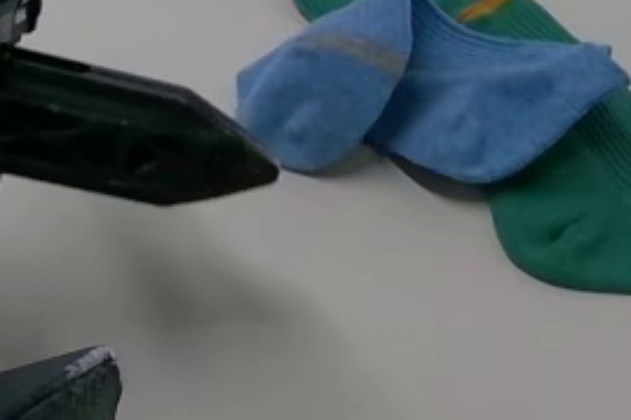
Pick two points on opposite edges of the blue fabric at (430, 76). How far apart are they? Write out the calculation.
True span ≈ 14.1 cm
Opposite edges: (255, 64), (616, 89)
Span in pixels = √((616 − 255)² + (89 − 64)²) = 362 px
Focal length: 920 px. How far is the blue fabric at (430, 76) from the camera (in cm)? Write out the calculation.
Distance from the camera = focal length × true span ÷ span in pixels = 920 × 14.1 ÷ 362 = 35.8 cm
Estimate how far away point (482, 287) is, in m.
0.322
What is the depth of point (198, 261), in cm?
31.9
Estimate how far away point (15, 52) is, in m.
0.242
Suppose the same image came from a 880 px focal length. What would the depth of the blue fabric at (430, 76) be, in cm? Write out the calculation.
Distance from the camera = focal length × true span ÷ span in pixels = 880 × 14.1 ÷ 362 = 34.3 cm
